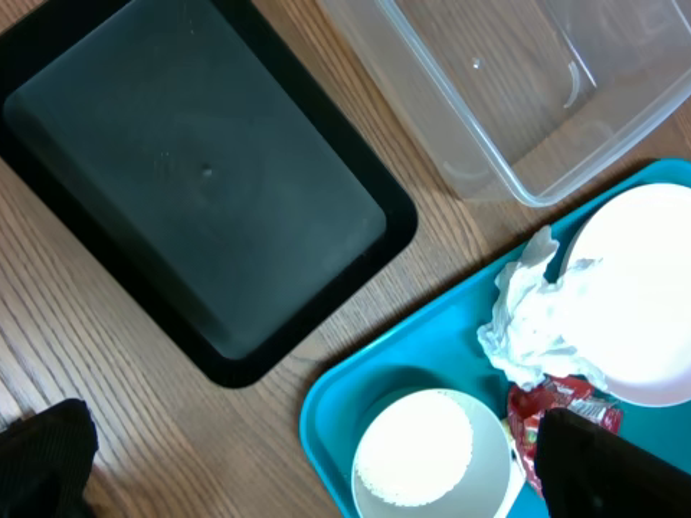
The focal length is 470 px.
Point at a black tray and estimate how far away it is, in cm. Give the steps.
Position in the image: (189, 151)
Edges: (85, 244), (292, 57)
Span in pixels = sqrt((292 - 85)^2 + (244 - 57)^2) = 279 px
Actual span ≈ 20.4 cm
Distance = focal length * actual span / span in pixels = 470 * 20.4 / 279 = 34.4 cm
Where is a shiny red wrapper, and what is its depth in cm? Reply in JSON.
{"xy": [566, 393], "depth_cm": 36.6}
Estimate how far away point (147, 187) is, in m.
0.34
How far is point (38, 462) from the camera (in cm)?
7.7
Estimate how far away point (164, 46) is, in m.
0.34
